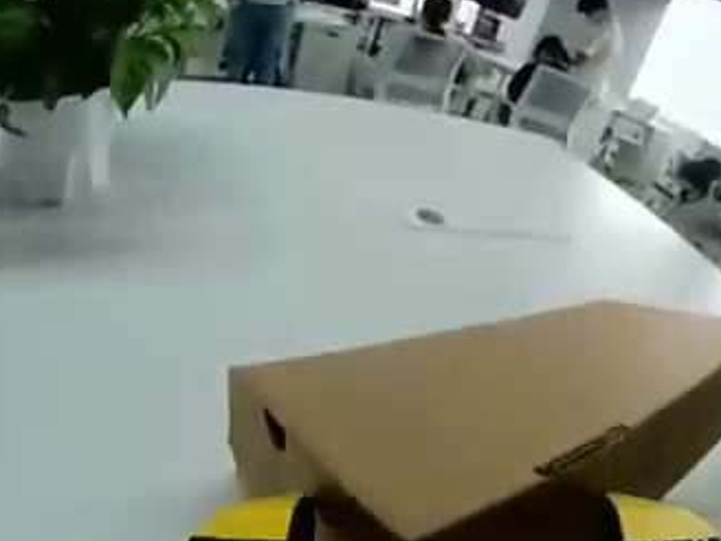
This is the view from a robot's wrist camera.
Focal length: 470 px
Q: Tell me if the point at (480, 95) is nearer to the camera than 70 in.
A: Nope
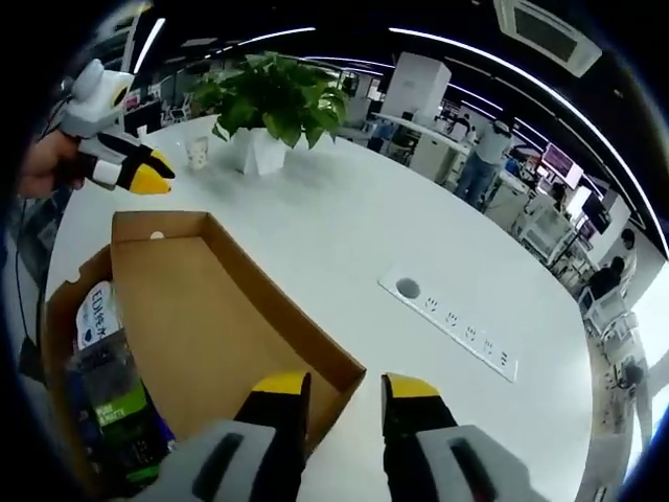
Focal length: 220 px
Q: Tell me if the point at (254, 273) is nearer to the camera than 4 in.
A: Nope
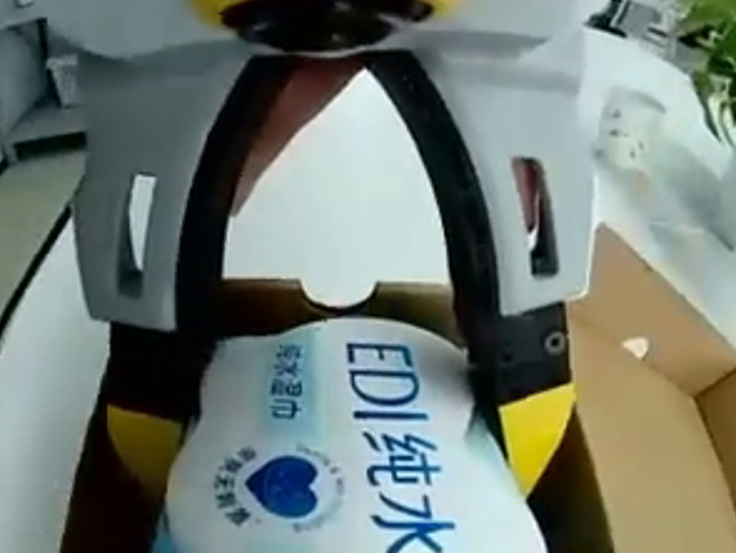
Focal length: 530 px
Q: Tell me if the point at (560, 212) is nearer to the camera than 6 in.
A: Yep
